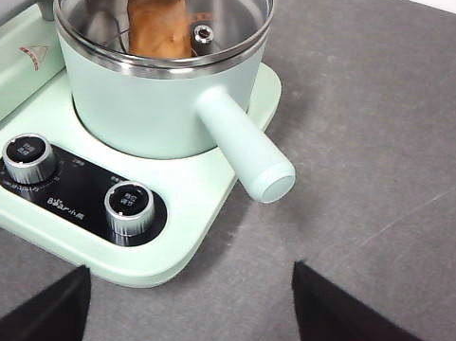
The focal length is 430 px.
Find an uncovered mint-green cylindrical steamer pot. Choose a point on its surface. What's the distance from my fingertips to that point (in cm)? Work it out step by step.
Where the fingertips would meet: at (193, 278), depth ≈ 12.3 cm
Uncovered mint-green cylindrical steamer pot: at (154, 108), depth ≈ 29.1 cm
Ahead = object depth − fingertip depth = 29.1 − 12.3 = 16.8 cm
Right of the fingertips ≈ -2.5 cm
Down from the fingertips ≈ -7.6 cm
Total distance = √(ahead² + right² + down²) = √(16.8² + (-2.5)² + (-7.6)²) = 18.6 cm
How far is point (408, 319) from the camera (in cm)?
32.5
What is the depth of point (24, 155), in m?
0.302
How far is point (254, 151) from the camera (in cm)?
25.8
